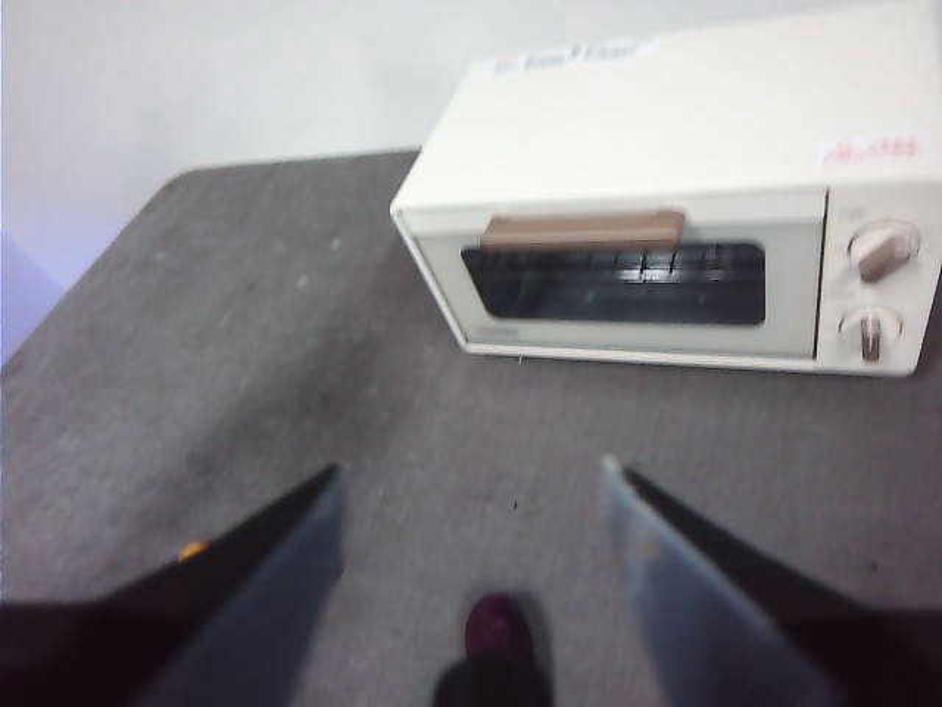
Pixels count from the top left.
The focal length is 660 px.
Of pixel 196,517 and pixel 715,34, pixel 715,34 is higher.
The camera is 47cm above the table.
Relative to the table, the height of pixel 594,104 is 20cm.
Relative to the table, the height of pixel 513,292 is 10cm.
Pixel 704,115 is 20cm above the table.
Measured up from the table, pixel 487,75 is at 20cm.
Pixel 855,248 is 15cm above the table.
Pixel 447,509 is 0cm above the table.
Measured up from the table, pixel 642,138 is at 20cm.
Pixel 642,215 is 19cm above the table.
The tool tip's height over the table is 36cm.
